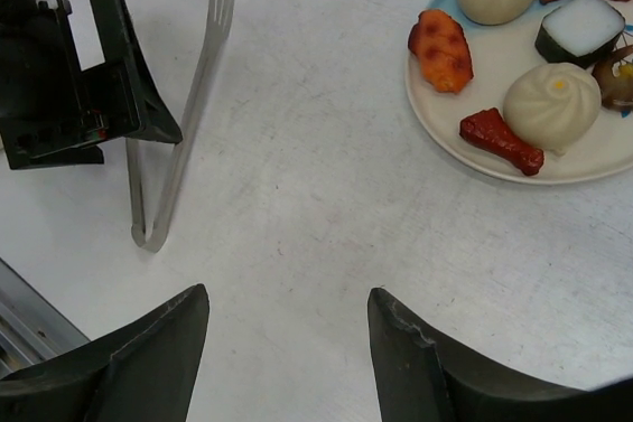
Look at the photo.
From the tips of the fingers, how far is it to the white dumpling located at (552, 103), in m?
Something like 0.242 meters.
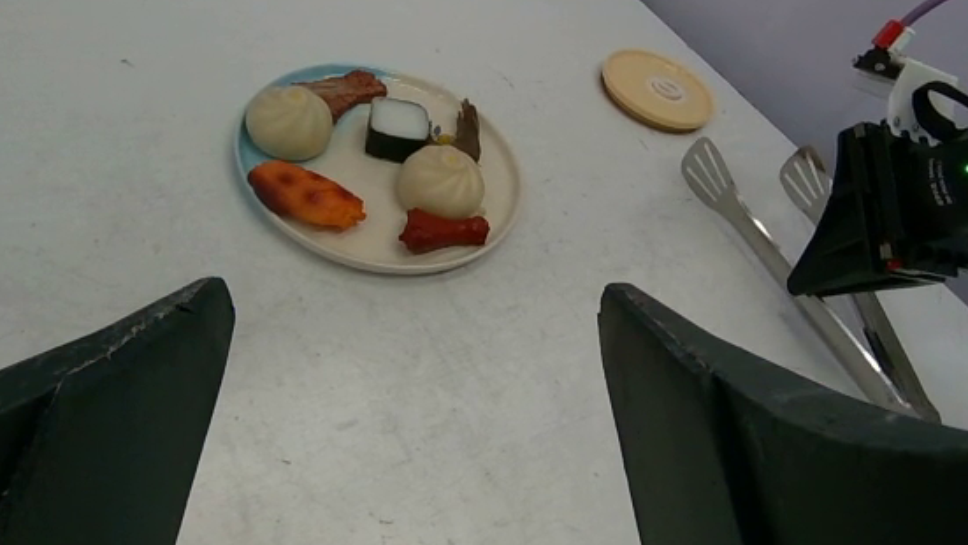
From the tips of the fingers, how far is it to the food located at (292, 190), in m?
Something like 0.294 meters.
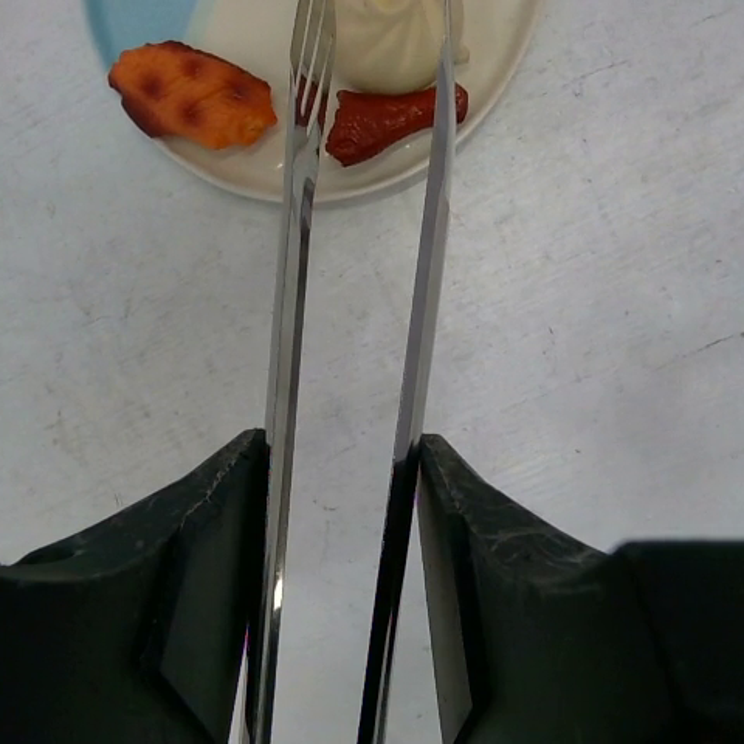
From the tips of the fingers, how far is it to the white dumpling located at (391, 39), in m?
Something like 0.174 meters.
